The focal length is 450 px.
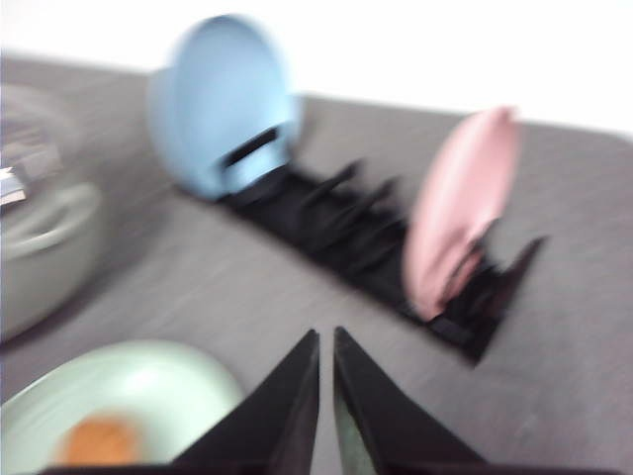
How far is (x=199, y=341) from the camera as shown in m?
0.42

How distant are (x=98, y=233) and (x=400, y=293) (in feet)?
0.98

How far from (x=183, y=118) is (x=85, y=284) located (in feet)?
0.66

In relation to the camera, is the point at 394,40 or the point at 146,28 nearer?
the point at 394,40

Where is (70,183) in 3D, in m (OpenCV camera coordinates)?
(-0.215, -0.044, 0.381)

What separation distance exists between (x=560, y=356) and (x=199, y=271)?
377 millimetres

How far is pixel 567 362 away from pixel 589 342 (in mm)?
40

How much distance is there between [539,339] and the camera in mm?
453

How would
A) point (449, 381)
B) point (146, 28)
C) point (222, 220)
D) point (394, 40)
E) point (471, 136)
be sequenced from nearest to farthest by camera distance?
point (471, 136), point (449, 381), point (222, 220), point (394, 40), point (146, 28)

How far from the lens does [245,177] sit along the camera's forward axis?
1.834 ft

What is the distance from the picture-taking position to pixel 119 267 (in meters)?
0.48

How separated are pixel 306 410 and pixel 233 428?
0.02 metres

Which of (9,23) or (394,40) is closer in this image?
(394,40)

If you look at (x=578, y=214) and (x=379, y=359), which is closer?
(x=379, y=359)

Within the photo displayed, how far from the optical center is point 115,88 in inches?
29.18

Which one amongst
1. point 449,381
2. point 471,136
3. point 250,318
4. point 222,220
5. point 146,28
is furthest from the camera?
point 146,28

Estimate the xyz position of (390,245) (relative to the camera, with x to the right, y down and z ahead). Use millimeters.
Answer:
(75, 11, 513)

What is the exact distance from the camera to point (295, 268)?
0.50 meters

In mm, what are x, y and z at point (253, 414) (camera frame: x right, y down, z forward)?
(-13, 32, 80)

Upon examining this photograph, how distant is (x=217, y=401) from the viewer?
1.206 feet

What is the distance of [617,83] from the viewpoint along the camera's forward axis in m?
0.69

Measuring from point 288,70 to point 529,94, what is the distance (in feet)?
1.36

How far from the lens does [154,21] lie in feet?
2.46
